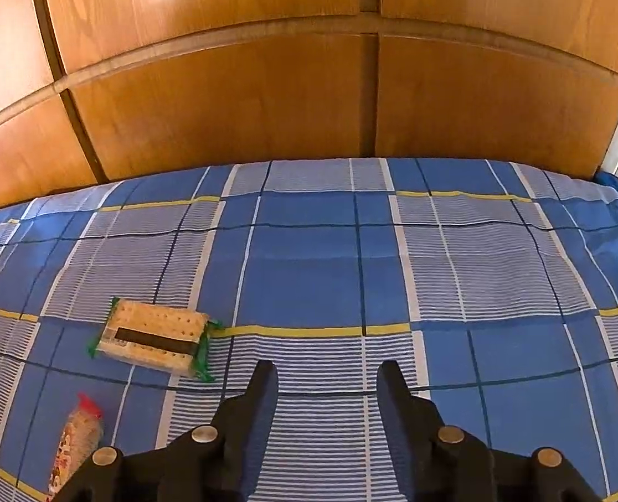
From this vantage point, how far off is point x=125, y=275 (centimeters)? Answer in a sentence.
From where the picture was taken, point x=125, y=275 is about 28.6 centimeters away.
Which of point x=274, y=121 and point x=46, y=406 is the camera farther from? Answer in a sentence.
Comparing point x=274, y=121 with point x=46, y=406, the object at greater depth is point x=274, y=121.
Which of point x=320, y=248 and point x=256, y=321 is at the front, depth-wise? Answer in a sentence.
In this photo, of point x=320, y=248 and point x=256, y=321, the one closer to the camera is point x=256, y=321.
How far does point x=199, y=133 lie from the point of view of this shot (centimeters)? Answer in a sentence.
The range from the camera to point x=199, y=133 is 39.0 centimeters.
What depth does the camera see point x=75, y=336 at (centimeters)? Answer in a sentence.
In camera coordinates, point x=75, y=336 has a depth of 24.2 centimeters.
